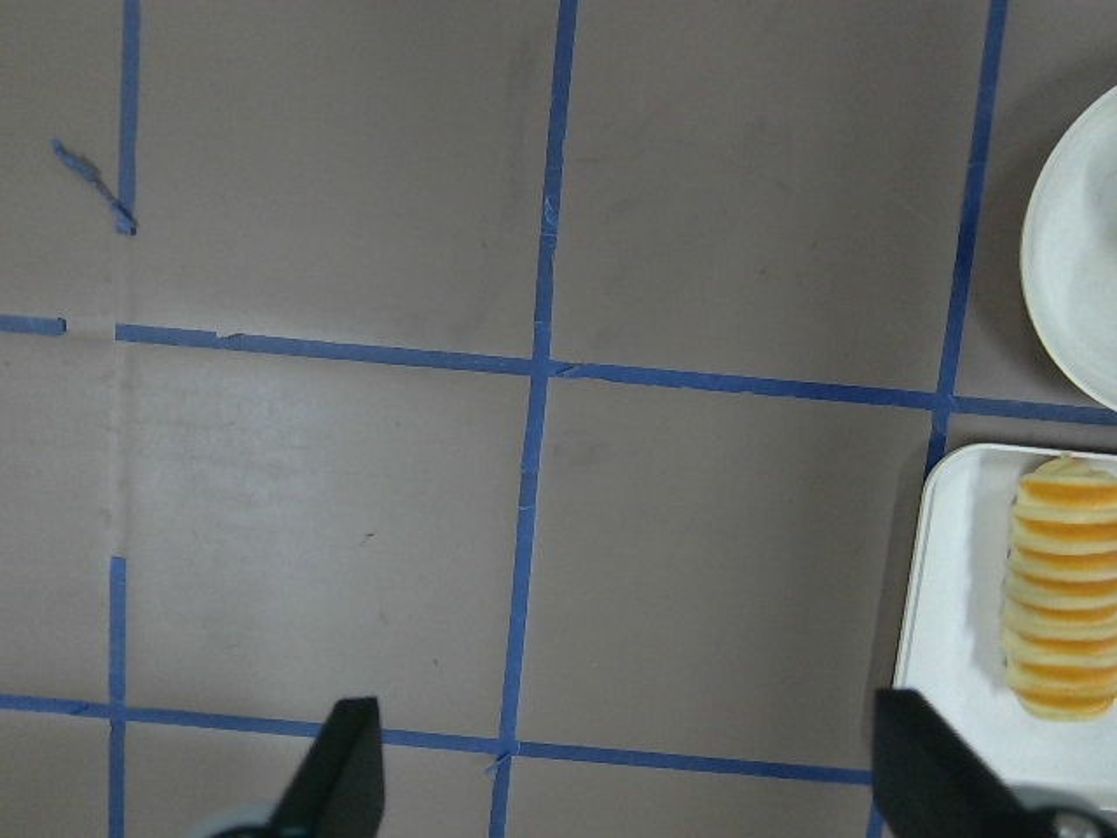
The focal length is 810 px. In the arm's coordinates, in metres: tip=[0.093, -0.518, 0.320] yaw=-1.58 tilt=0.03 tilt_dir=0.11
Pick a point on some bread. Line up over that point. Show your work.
Bread: pixel (1060, 580)
Where the gripper would land: (589, 479)
Gap right in the image ≈ 0.260 m
Gap up in the image ≈ -0.058 m
Image right, in the arm's axes = (cos(yaw), sin(yaw)) = (cos(-1.58), sin(-1.58)) = (-0.009, -1.000)
Image up, in the arm's axes = (-sin(yaw), cos(yaw)) = (1.000, -0.009)
Move = gap right * image right + gap up * image up = 0.260 * (-0.009, -1.000) + (-0.058) * (1.000, -0.009) = (-0.060, -0.259) m
New position = tip + move = (0.093, -0.518) + (-0.060, -0.259) = (0.033, -0.777) m
Distance to move = sqrt((-0.060)^2 + (-0.259)^2) = 0.266 m
Already lined up (within 0.02 m)? 0.266 >= 0.02, so no
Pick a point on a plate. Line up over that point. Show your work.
Plate: pixel (952, 662)
Where the gripper would land: (589, 479)
Gap right in the image ≈ 0.219 m
Gap up in the image ≈ -0.118 m
Image right, in the arm's axes = (cos(yaw), sin(yaw)) = (cos(-1.58), sin(-1.58)) = (-0.009, -1.000)
Image up, in the arm's axes = (-sin(yaw), cos(yaw)) = (1.000, -0.009)
Move = gap right * image right + gap up * image up = 0.219 * (-0.009, -1.000) + (-0.118) * (1.000, -0.009) = (-0.120, -0.218) m
New position = tip + move = (0.093, -0.518) + (-0.120, -0.218) = (-0.027, -0.736) m
Distance to move = sqrt((-0.120)^2 + (-0.218)^2) = 0.249 m
Already lined up (within 0.02 m)? 0.249 >= 0.02, so no
